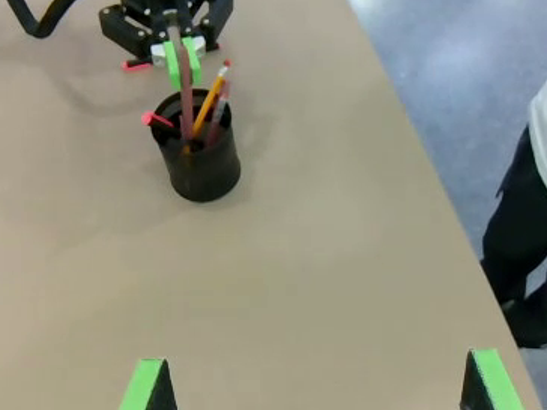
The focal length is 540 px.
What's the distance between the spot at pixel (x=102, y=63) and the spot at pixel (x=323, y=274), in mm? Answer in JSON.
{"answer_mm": 425}
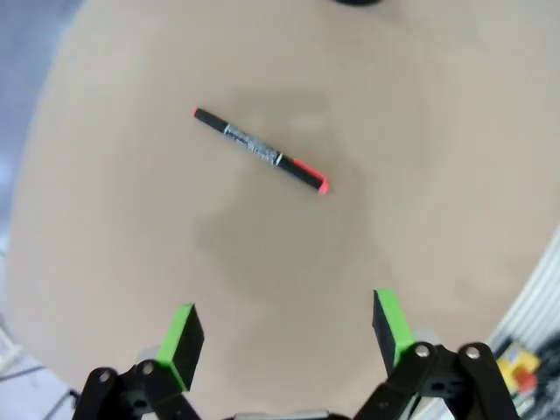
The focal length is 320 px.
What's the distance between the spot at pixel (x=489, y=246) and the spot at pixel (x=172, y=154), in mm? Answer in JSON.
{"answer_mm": 332}
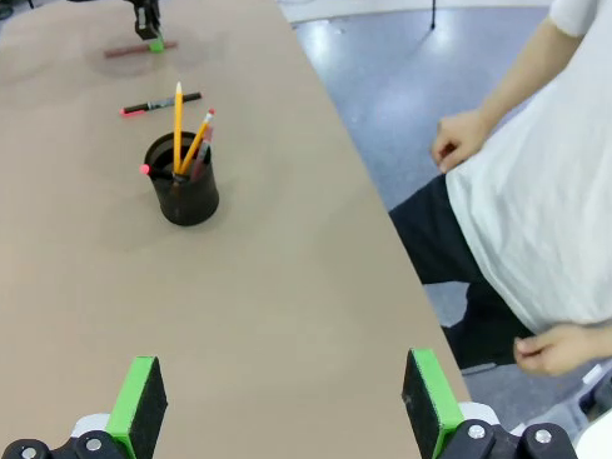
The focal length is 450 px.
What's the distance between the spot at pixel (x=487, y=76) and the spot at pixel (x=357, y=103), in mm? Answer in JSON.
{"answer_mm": 792}
